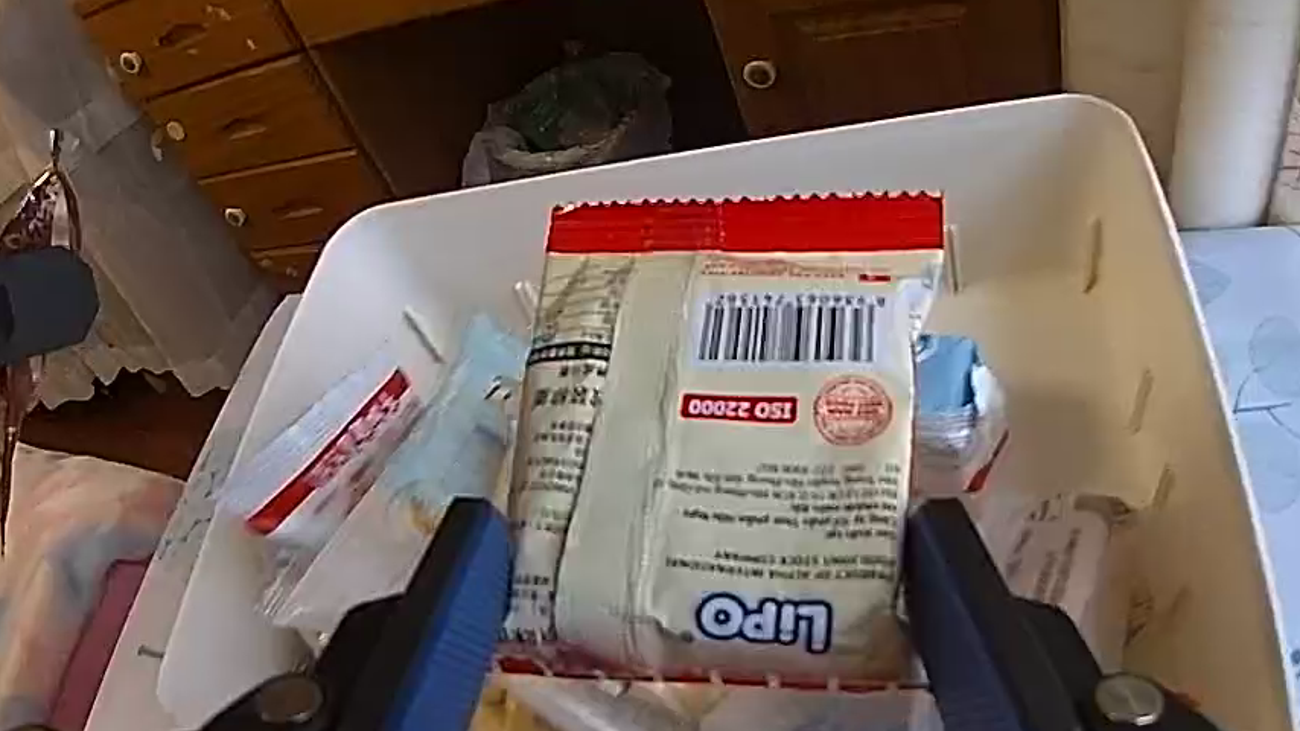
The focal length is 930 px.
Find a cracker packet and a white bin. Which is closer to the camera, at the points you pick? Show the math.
Cracker packet: at (714, 425), depth ≈ 12.9 cm
White bin: at (1061, 239), depth ≈ 34.1 cm
Comparison: 12.9 < 34.1
Closer: cracker packet
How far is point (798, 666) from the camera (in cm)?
10.8
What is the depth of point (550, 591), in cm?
11.8
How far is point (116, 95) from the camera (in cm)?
115.8
